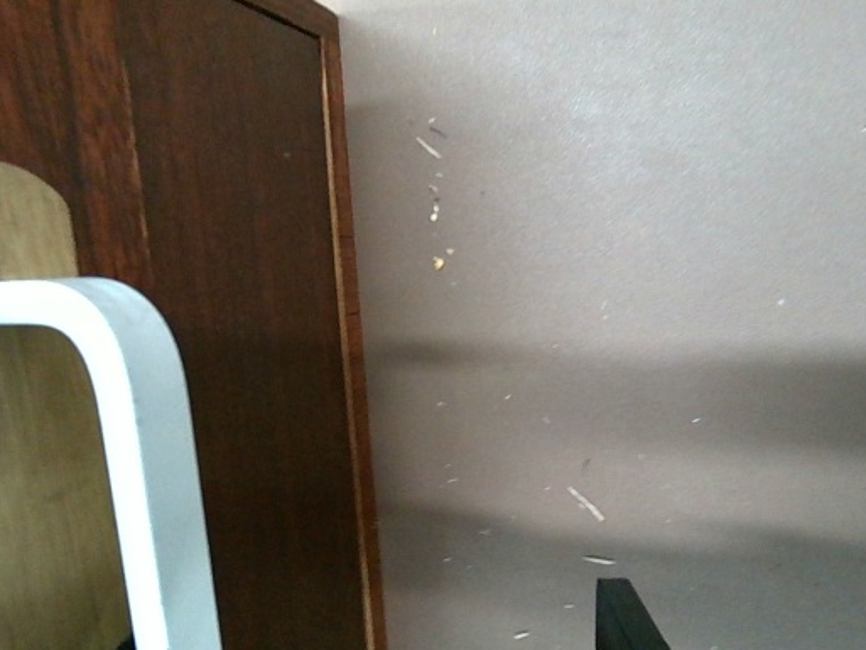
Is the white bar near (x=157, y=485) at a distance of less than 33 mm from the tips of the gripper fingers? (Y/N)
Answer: N
